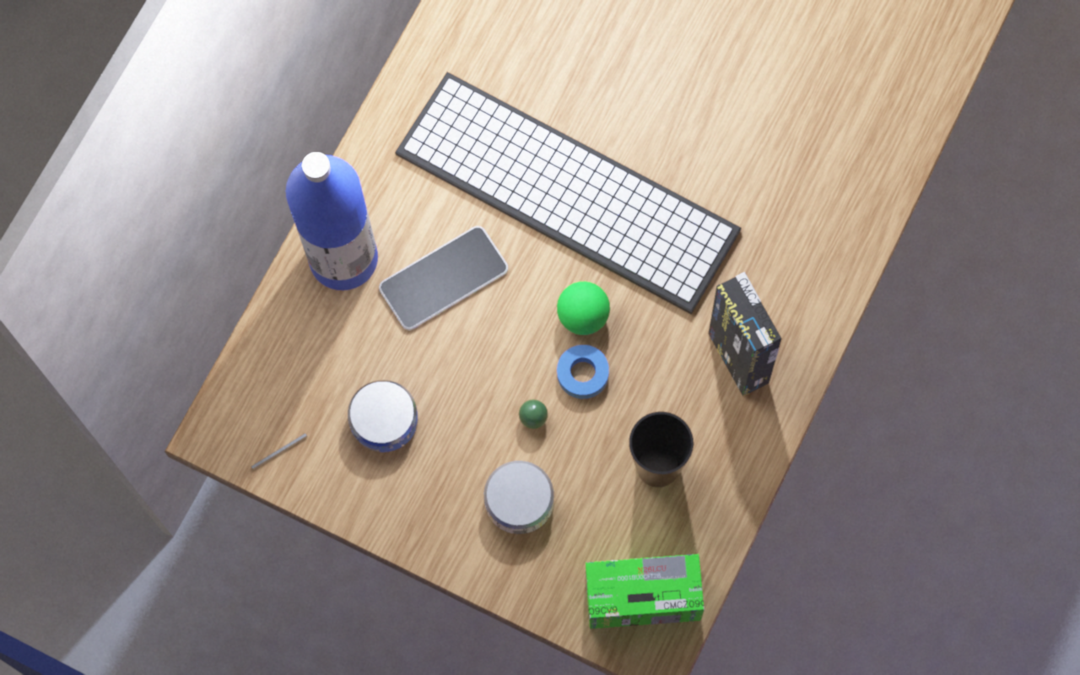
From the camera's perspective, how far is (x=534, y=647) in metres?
3.347

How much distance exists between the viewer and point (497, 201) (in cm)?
282.5

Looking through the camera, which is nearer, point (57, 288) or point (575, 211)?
point (57, 288)

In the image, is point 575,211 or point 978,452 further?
point 978,452

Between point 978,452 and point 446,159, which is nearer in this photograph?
point 446,159

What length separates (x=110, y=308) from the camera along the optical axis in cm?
269.7

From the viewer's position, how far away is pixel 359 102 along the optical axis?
3304 mm

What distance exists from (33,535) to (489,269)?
1.015m

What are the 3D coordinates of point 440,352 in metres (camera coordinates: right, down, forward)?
(-0.125, 0.018, 2.780)

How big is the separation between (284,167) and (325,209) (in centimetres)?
55.2

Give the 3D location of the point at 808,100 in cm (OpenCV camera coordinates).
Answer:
(34.7, -30.6, 287.5)

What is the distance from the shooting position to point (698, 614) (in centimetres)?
263.1

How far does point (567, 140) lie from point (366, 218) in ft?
1.052

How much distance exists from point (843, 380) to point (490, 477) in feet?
3.089

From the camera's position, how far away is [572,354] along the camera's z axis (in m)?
2.756

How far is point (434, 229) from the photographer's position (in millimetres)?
2830

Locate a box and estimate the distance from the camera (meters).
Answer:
[743, 334], 2.587 meters

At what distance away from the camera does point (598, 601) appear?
2.610 meters
